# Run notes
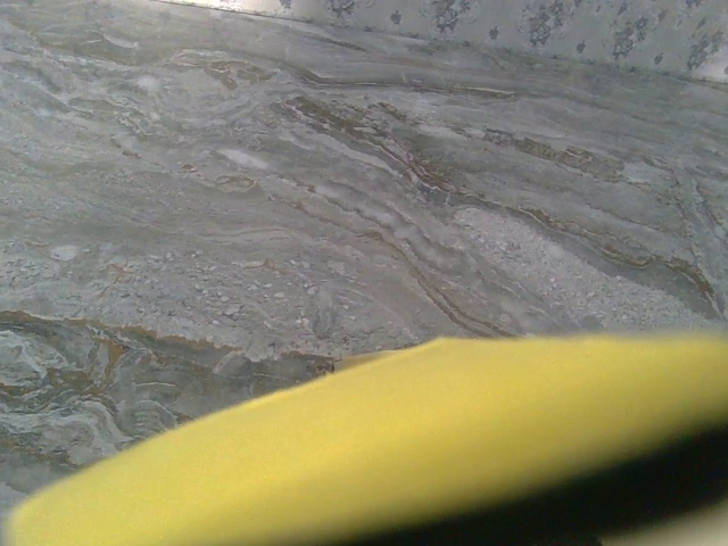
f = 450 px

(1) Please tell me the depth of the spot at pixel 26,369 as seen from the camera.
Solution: Approximately 16.4 centimetres.
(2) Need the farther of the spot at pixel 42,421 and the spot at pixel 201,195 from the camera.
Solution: That's the spot at pixel 201,195.
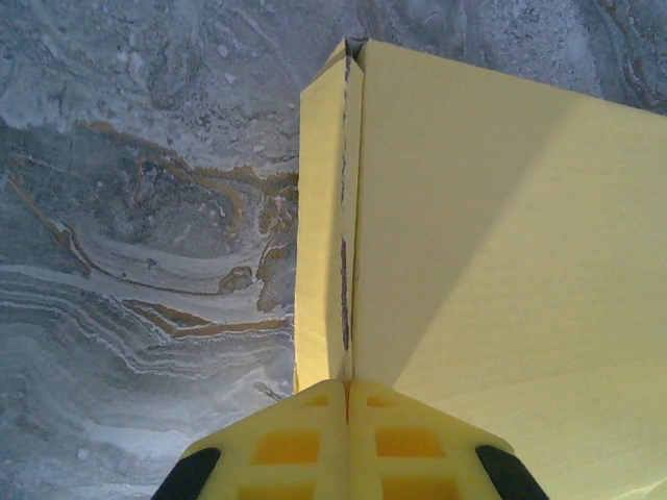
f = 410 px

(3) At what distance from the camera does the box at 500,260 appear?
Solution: 11.2 centimetres from the camera.
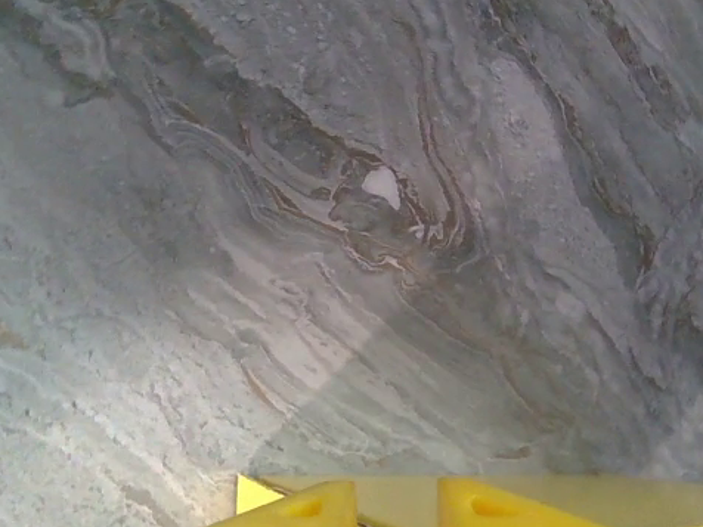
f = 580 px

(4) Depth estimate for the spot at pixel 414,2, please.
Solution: Estimated at 31.4 centimetres.
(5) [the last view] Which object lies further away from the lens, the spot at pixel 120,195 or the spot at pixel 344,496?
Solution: The spot at pixel 120,195, it's more distant.
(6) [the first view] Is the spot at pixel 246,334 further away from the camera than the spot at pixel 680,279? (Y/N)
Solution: N
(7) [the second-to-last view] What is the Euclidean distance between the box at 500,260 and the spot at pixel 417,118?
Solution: The distance is about 4.5 centimetres.
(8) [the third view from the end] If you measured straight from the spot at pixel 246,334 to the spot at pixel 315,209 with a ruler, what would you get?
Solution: ~9.3 centimetres
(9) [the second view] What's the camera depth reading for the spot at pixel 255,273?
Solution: 11.5 centimetres from the camera.
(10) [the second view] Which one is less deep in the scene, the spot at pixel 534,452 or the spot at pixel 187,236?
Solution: The spot at pixel 187,236, by the look of it.
